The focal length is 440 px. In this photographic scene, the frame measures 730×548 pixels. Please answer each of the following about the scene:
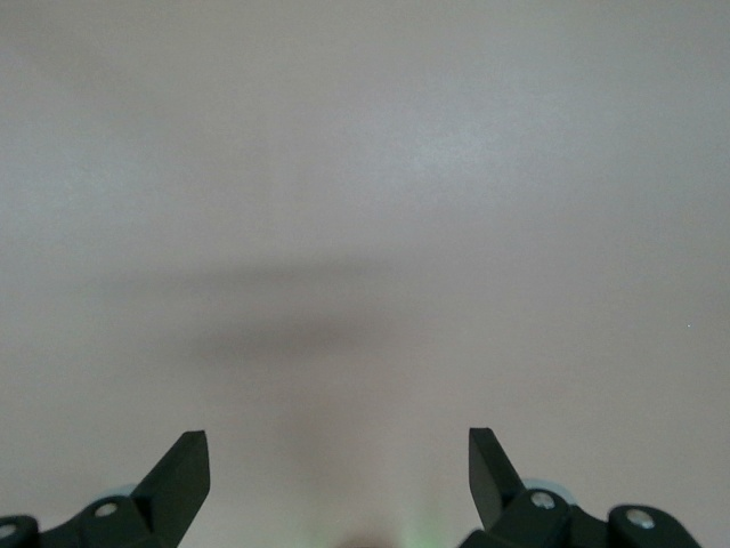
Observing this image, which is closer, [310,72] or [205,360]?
[310,72]

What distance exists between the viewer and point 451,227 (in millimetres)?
615

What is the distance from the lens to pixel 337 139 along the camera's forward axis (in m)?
0.60

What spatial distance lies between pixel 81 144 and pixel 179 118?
0.15m

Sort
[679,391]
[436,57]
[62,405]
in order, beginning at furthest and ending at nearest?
[62,405] > [679,391] > [436,57]

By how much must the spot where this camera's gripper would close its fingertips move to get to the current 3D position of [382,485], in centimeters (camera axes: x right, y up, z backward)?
(3.4, -27.2, -53.1)

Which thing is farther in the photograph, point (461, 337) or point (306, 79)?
point (461, 337)

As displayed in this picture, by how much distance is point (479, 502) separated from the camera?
0.446ft

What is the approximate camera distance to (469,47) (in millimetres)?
571

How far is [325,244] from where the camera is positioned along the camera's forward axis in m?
0.63

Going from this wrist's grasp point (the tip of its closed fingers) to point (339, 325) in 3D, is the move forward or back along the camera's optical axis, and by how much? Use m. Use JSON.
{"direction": "forward", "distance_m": 0.486}

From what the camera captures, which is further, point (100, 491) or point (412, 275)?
point (100, 491)

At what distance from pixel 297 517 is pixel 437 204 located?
1.778ft

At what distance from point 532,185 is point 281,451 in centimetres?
54.5

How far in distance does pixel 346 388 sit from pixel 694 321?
51.1 centimetres

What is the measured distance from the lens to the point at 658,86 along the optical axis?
0.57 m

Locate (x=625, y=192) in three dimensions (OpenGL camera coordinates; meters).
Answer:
(0.350, 0.113, -0.594)

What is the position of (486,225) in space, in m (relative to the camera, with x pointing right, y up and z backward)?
(0.164, 0.070, -0.612)

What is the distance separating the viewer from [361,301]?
641 millimetres

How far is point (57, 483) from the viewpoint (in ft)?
2.36

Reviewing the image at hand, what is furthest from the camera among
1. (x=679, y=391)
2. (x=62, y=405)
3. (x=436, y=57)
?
(x=62, y=405)

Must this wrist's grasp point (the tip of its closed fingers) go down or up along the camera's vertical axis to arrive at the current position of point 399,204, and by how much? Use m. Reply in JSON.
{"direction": "up", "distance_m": 0.158}

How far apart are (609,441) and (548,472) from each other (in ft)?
0.34

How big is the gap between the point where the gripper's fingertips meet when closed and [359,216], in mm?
477

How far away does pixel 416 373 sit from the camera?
2.157ft

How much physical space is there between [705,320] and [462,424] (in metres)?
0.38

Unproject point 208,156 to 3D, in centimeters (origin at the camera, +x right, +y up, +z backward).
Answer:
(-22.3, 16.6, -61.3)
